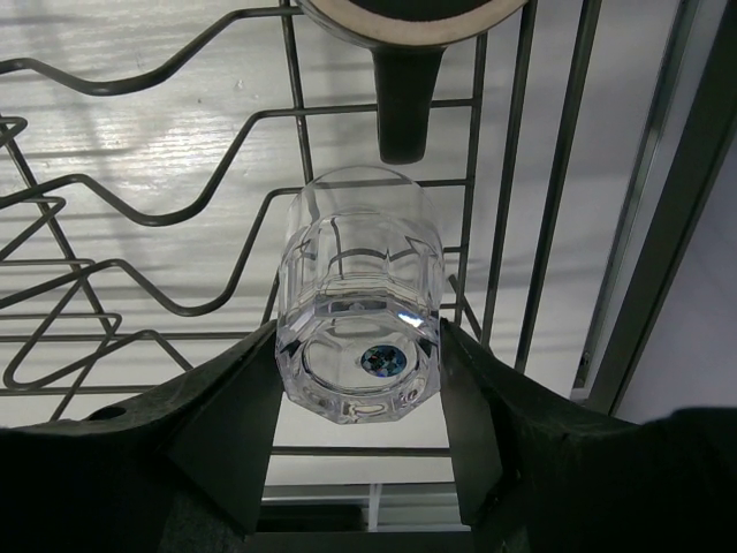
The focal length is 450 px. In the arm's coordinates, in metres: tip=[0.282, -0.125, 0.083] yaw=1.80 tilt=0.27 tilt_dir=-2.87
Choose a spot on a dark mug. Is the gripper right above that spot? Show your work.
Dark mug: pixel (408, 33)
Where the gripper would land: (361, 330)
Error right in the image ≈ 0.011 m
Error up in the image ≈ 0.091 m
Image right, in the arm's axes = (cos(yaw), sin(yaw)) = (cos(1.80), sin(1.80)) = (-0.227, 0.974)
Image up, in the arm's axes = (-sin(yaw), cos(yaw)) = (-0.974, -0.227)
Move = error right · image right + error up · image up = 0.011 · (-0.227, 0.974) + 0.091 · (-0.974, -0.227) = (-0.091, -0.010) m
New position = tip + move = (0.282, -0.125) + (-0.091, -0.010) = (0.191, -0.135) m
Length of the move = √((-0.091)² + (-0.010)²) = 0.092 m
Lined up (within 0.02 m)? 0.092 ≥ 0.02, so no
